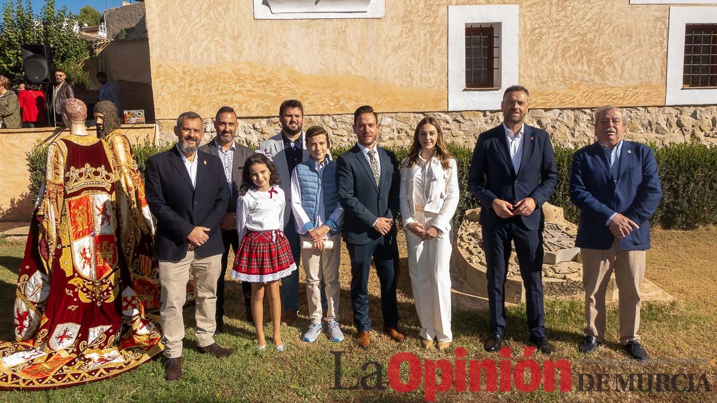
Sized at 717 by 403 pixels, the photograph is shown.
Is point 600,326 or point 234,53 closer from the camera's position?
point 600,326

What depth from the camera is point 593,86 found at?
10250mm

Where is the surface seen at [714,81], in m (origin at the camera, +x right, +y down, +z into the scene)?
(8.15, -2.75, 11.02)

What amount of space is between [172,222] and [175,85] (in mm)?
6886

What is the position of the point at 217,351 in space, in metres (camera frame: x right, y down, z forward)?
(-1.24, 1.32, 4.23)

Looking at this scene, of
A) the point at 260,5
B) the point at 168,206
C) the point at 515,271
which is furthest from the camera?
the point at 260,5

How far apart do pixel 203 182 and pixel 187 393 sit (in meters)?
1.65

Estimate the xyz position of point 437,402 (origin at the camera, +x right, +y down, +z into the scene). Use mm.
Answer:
(578, 1465, 3518)

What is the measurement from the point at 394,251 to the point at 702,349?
2811mm

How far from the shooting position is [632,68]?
1020cm

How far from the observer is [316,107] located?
10117 mm

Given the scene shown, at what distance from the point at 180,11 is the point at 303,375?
27.3ft

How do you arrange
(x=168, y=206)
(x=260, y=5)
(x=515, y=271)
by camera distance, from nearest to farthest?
(x=168, y=206) < (x=515, y=271) < (x=260, y=5)

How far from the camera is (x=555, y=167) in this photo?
14.5 feet

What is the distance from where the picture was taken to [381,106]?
400 inches

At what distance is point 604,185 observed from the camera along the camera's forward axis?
413 cm

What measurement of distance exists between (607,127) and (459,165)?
4.48 meters

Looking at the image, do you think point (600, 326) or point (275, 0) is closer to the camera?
point (600, 326)

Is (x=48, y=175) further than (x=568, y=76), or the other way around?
(x=568, y=76)

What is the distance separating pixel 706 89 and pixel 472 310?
9016 millimetres

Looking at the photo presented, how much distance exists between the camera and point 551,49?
10070 millimetres

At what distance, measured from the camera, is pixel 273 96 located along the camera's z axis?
1002 centimetres

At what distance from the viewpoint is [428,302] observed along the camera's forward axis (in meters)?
4.33
